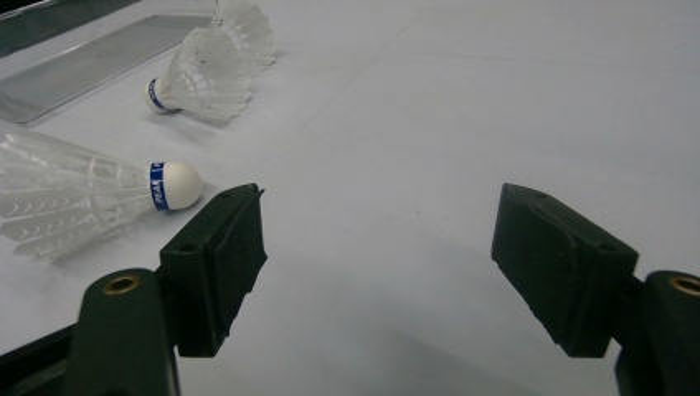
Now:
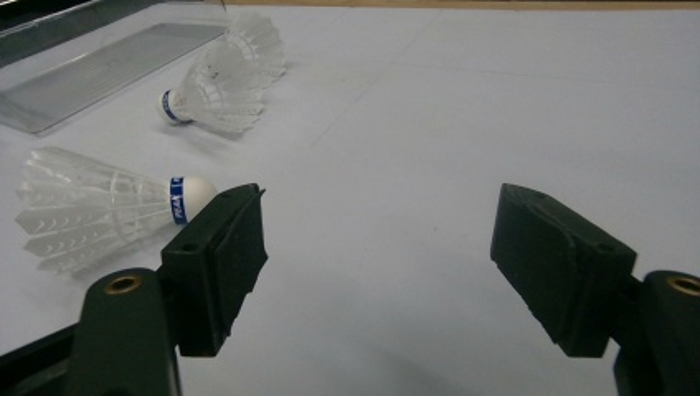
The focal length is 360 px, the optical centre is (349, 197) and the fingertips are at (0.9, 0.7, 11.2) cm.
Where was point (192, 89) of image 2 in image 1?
[177, 76]
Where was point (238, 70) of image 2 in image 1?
[226, 58]
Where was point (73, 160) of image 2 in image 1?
[50, 144]
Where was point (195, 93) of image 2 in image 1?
[180, 80]
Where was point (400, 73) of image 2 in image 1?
[390, 60]
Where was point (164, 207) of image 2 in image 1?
[144, 192]
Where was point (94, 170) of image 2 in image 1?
[72, 154]
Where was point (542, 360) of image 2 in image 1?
[542, 354]
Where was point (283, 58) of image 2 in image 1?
[272, 47]
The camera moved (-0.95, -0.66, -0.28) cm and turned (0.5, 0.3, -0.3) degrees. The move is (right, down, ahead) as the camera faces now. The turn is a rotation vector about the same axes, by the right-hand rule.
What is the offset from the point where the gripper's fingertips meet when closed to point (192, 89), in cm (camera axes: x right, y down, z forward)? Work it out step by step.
Match in image 1: (177, 76)
Lens distortion: small
With the camera's turn undone = (177, 76) rotated by (-0.5, -0.3, 0.3) degrees = (176, 78)
Shift in x = 176 - 192 = -16 px
Pixels from centre = 176 - 349 = -173 px
Depth = (focal length * move right - pixels from centre * move ahead) / shift = (360 * (-0.95) - (-173) * (-0.28)) / (-16) = (-342 - 48.44) / (-16) = -390.44 / (-16) = 24.4 cm
Right of the camera = (x - centre x) * depth / focal length = (192 - 349) * 24.4 / 360 = -10.6 cm
Down from the camera = (y - centre y) * depth / focal length = (89 - 197) * 24.4 / 360 = -7.3 cm
From the fingertips = (right, down, depth) - fingertips = (-10.6, -7.3, 24.4) - (0.9, 0.7, 11.2) = (-11.5, -8.0, 13.2) cm
Between the fingers? no
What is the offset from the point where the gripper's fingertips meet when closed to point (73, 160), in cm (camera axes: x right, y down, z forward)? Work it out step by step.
Match in image 1: (50, 144)
Lens distortion: small
With the camera's turn undone = (50, 144) rotated by (-0.5, -0.3, 0.3) degrees = (47, 145)
Shift in x = 47 - 73 = -26 px
Pixels from centre = 47 - 349 = -302 px
Depth = (focal length * move right - pixels from centre * move ahead) / shift = (360 * (-0.95) - (-302) * (-0.28)) / (-26) = (-342 - 84.56) / (-26) = -426.56 / (-26) = 16.4 cm
Right of the camera = (x - centre x) * depth / focal length = (73 - 349) * 16.4 / 360 = -12.6 cm
Down from the camera = (y - centre y) * depth / focal length = (160 - 197) * 16.4 / 360 = -1.7 cm
From the fingertips = (right, down, depth) - fingertips = (-12.6, -1.7, 16.4) - (0.9, 0.7, 11.2) = (-13.5, -2.4, 5.2) cm
Between the fingers? no
